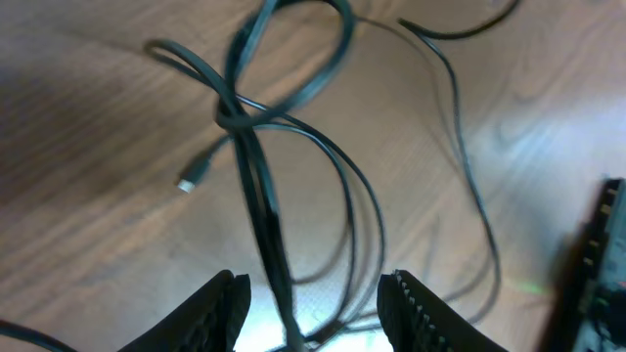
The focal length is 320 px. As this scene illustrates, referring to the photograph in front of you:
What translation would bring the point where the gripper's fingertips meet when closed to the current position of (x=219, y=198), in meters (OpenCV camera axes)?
(-0.071, -0.017, 0.145)

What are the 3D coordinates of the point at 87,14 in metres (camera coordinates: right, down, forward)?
(-0.163, -0.116, 0.225)

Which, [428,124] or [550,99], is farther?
[550,99]

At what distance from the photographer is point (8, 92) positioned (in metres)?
0.199

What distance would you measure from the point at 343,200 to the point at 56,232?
20.7cm

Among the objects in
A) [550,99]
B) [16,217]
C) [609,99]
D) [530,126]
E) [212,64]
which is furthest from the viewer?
[609,99]

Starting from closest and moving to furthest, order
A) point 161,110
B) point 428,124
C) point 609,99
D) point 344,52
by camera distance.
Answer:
point 161,110 → point 344,52 → point 428,124 → point 609,99

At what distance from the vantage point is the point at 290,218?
10.24 inches

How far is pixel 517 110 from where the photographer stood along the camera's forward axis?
40.6cm

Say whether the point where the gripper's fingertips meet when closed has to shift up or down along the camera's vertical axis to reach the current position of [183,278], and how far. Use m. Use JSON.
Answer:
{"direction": "down", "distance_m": 0.038}

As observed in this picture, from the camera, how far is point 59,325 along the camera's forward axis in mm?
190

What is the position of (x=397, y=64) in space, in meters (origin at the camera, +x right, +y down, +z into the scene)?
(0.087, -0.119, 0.336)

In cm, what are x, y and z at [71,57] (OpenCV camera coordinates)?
(-16.7, -8.2, 21.6)

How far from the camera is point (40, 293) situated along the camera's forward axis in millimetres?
189

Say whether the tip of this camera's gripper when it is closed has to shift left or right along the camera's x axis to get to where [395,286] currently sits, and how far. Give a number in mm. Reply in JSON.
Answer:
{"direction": "right", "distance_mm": 22}

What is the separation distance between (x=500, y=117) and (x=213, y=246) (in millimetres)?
363

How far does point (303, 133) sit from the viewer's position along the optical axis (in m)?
0.278

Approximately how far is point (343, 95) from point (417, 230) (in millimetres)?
149

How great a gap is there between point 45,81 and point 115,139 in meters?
0.056

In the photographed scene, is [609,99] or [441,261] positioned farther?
[609,99]

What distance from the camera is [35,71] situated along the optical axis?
0.207 meters

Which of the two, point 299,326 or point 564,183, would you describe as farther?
point 564,183

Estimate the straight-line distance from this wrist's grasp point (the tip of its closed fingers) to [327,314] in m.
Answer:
0.183

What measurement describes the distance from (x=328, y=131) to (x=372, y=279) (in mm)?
138

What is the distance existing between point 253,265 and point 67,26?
8.43 inches

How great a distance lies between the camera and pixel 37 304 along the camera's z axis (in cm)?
18.8

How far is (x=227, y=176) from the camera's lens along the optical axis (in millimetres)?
245
